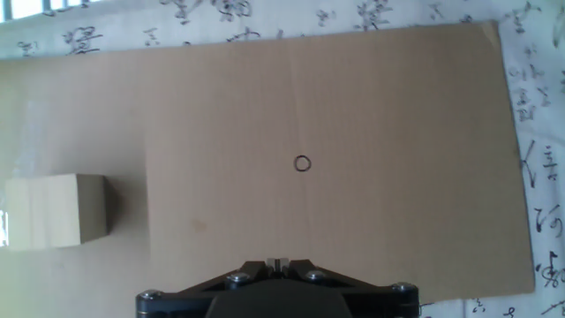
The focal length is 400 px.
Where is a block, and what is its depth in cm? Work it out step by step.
Position in the image: (56, 210)
Opposite edges: (53, 176), (58, 246)
Span in pixels = sqrt((58 - 53)^2 + (246 - 176)^2) = 70 px
Real span ≈ 5.9 cm
Depth = focal length * real span / span in pixels = 400 * 5.9 / 70 = 33.7 cm
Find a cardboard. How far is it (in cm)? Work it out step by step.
Position in the image: (383, 102)
Opposite edges: (148, 187), (517, 156)
Span in pixels = sqrt((517 - 148)^2 + (187 - 156)^2) = 370 px
Real span ≈ 38.2 cm
Depth = focal length * real span / span in pixels = 400 * 38.2 / 370 = 41.3 cm
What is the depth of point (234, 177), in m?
0.404
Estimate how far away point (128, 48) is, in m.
0.417
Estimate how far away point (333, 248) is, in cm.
40.3
